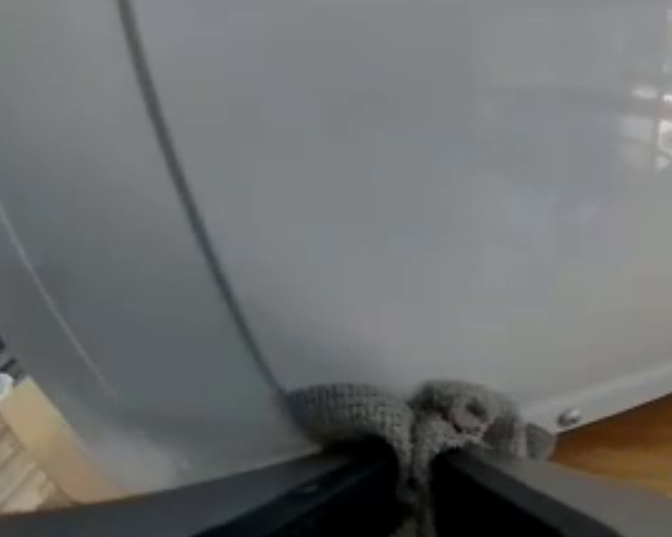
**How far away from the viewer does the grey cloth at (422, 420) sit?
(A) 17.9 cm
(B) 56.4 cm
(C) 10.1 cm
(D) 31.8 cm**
(C) 10.1 cm

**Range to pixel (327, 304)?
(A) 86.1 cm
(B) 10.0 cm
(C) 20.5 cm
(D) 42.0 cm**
(B) 10.0 cm

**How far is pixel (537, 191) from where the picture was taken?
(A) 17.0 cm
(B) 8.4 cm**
(B) 8.4 cm

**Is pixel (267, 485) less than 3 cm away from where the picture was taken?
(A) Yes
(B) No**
(B) No

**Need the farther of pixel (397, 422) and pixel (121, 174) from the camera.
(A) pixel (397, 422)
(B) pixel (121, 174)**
(A) pixel (397, 422)

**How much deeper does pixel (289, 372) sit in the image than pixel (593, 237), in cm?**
2.3 cm.

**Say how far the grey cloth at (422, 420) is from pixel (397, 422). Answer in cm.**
0.7 cm.

